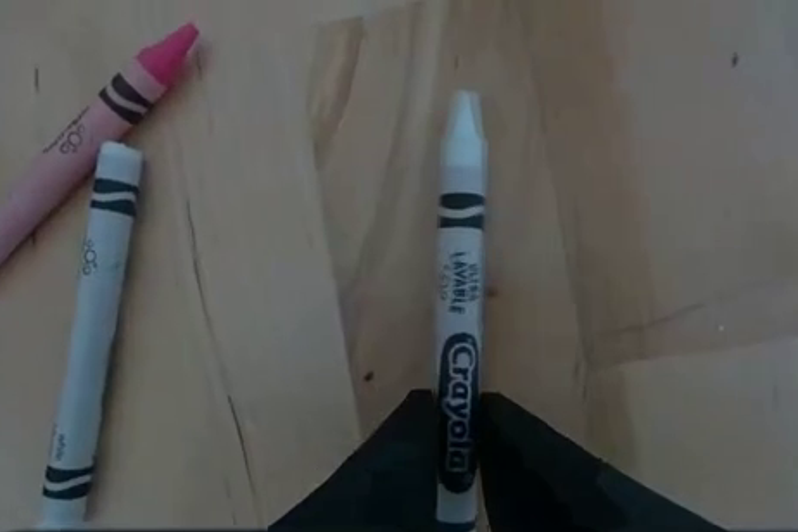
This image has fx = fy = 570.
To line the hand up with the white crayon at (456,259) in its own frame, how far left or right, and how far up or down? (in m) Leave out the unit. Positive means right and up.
[-0.002, 0.028]
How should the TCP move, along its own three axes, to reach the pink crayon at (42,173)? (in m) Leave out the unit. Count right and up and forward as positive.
[-0.090, 0.042, 0.027]
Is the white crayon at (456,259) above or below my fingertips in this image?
above
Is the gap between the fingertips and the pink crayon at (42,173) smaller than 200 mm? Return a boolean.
true
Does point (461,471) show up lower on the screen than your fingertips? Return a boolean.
true
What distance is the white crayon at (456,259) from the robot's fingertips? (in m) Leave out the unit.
0.029
